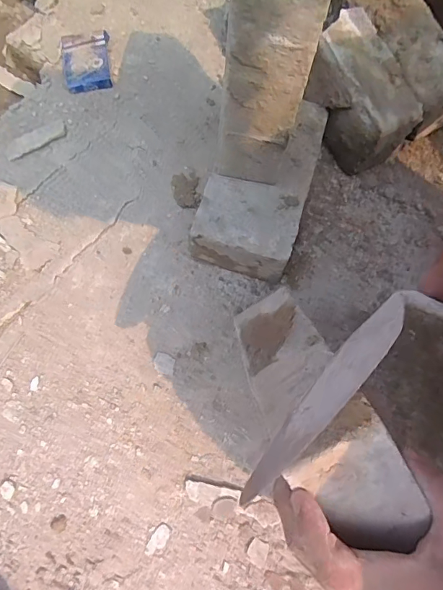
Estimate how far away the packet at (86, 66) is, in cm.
59.3
